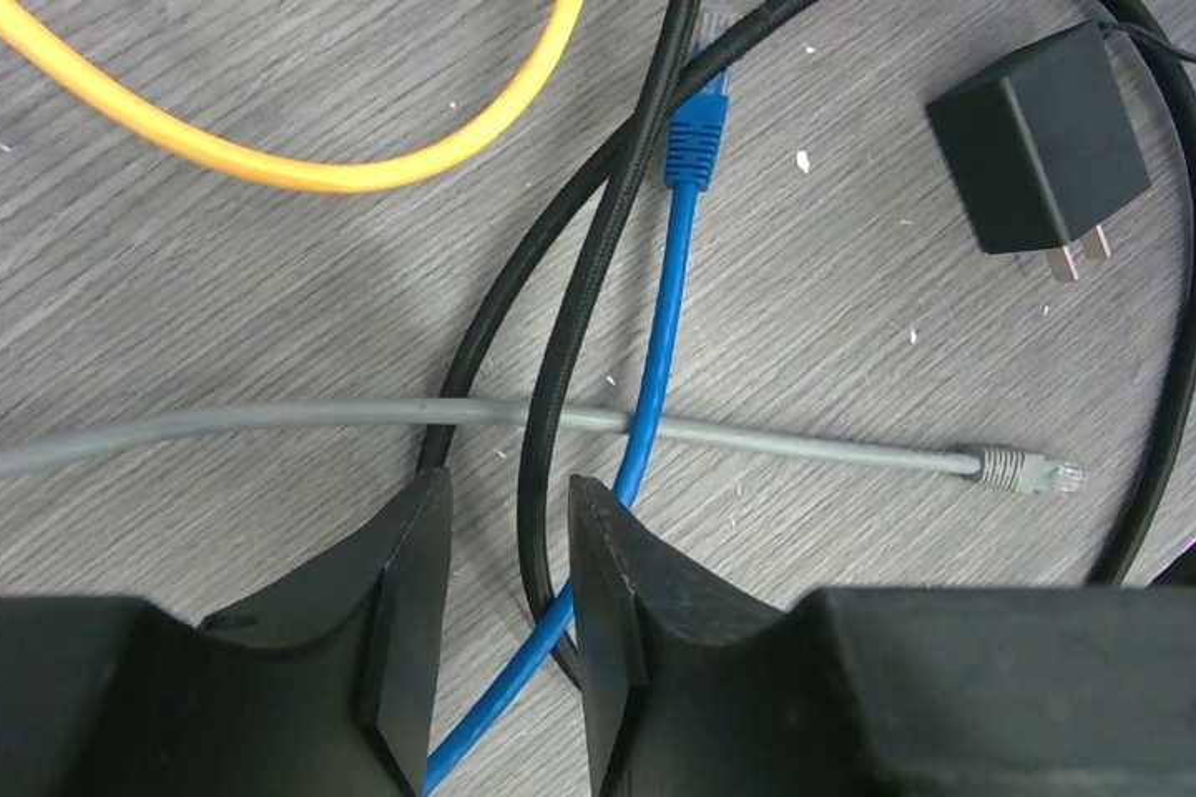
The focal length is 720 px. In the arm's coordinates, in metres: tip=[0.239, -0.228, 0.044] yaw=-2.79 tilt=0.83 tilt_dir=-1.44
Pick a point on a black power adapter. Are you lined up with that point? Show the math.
Black power adapter: pixel (1030, 125)
Spot straight below the gripper: (475, 463)
Offset right in the image ≈ 0.139 m
Offset up in the image ≈ 0.086 m
Image right, in the arm's axes = (cos(yaw), sin(yaw)) = (cos(-2.79), sin(-2.79)) = (-0.939, -0.344)
Image up, in the arm's axes = (-sin(yaw), cos(yaw)) = (0.344, -0.939)
Move = offset right × image right + offset up × image up = 0.139 × (-0.939, -0.344) + 0.086 × (0.344, -0.939) = (-0.101, -0.129) m
Target = tip + move = (0.239, -0.228) + (-0.101, -0.129) = (0.138, -0.357) m
Length of the move = √((-0.101)² + (-0.129)²) = 0.164 m
Lined up (within 0.02 m)? 0.164 ≥ 0.02, so no
